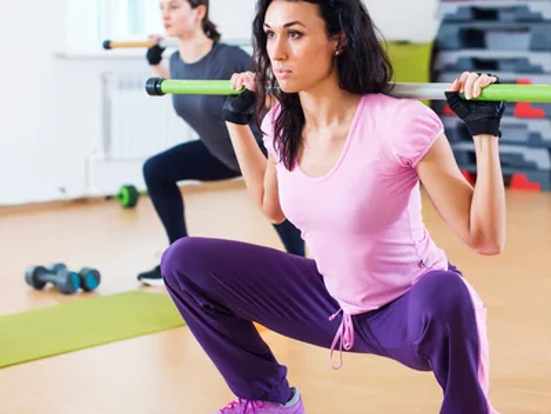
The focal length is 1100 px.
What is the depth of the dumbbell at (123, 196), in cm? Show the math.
Endpoints: (108, 198), (139, 192)
True span: about 17.2 cm
Span in pixels = sqrt((139 - 108)^2 + (198 - 192)^2) = 32 px
Distance = focal length * true span / span in pixels = 1100 * 17.2 / 32 = 591.2 cm
